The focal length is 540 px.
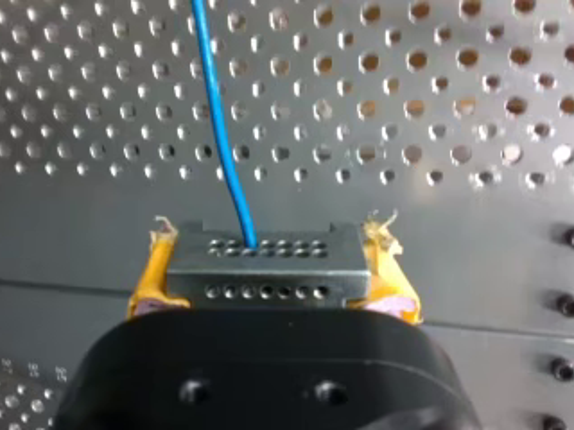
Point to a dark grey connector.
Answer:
(264, 264)

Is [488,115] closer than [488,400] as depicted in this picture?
Yes

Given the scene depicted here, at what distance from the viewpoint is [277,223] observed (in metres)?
0.27

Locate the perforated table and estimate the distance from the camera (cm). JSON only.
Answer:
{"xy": [469, 108], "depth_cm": 23.7}

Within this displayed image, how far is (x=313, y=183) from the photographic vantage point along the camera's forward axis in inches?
10.27

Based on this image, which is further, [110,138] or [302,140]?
[110,138]

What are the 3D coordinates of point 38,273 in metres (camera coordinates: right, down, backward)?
(-0.146, 0.034, -0.314)

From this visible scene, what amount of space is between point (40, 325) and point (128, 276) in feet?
0.24

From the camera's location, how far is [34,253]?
1.023 ft

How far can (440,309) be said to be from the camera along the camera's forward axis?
10.13 inches

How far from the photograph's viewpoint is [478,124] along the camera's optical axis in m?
0.24

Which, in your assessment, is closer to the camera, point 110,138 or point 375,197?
point 375,197

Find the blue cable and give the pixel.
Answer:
(223, 126)

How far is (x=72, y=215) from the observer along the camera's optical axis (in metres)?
0.30

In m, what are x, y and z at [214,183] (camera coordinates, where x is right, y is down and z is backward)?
(-0.037, -0.016, -0.274)

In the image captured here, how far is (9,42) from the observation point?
287 millimetres

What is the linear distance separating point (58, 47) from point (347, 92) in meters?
0.15

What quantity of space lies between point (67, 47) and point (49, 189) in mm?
78

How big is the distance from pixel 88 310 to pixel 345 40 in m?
0.20

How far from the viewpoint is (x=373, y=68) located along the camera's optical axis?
244 millimetres
